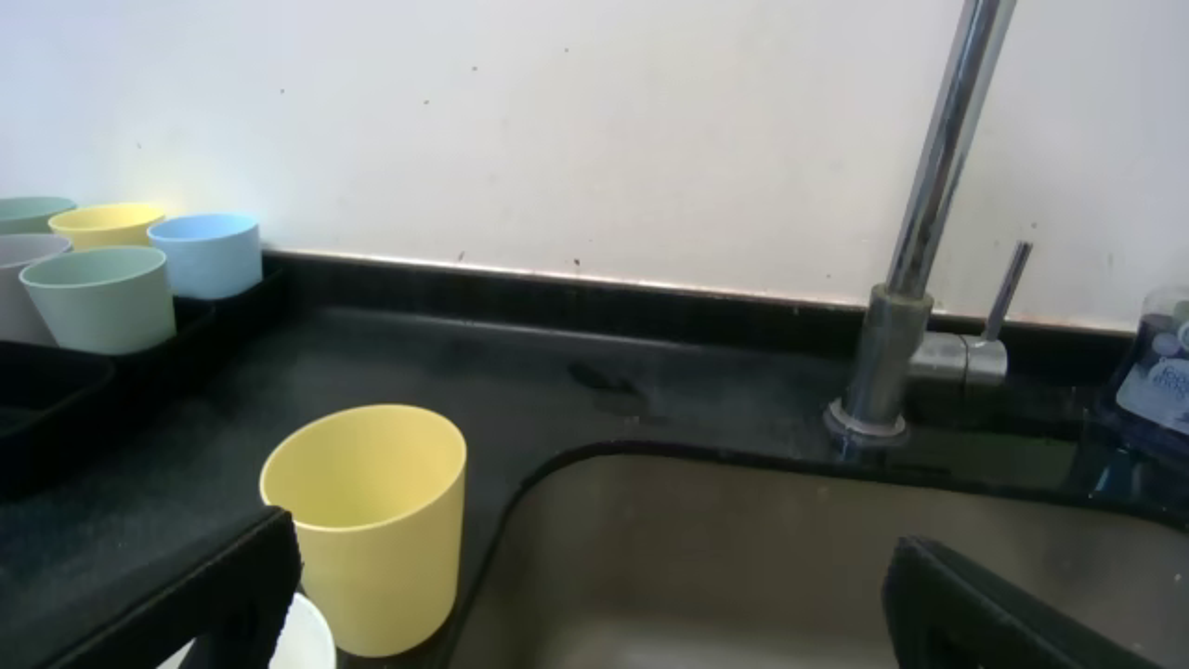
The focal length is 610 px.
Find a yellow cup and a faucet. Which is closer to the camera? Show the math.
Yellow cup: pixel (365, 472), depth ≈ 27.2 cm
Faucet: pixel (905, 354), depth ≈ 38.4 cm
Comparison: 27.2 < 38.4
Answer: yellow cup
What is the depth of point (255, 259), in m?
0.497
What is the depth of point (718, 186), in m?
0.470
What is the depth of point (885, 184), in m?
0.453
